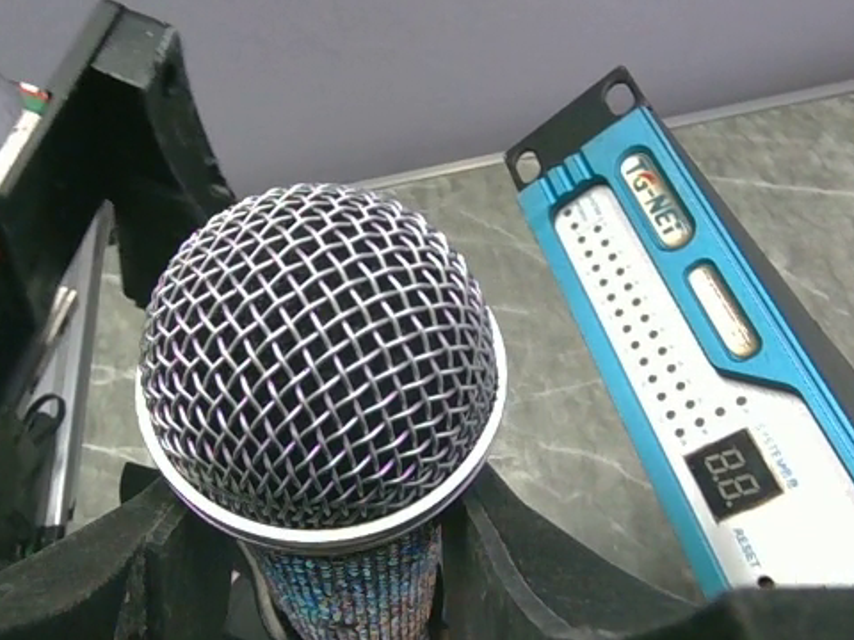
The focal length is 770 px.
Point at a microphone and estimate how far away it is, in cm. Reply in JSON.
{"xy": [319, 388], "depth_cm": 9.9}
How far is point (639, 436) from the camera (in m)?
0.185
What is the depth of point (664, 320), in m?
0.190
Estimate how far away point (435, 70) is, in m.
0.548
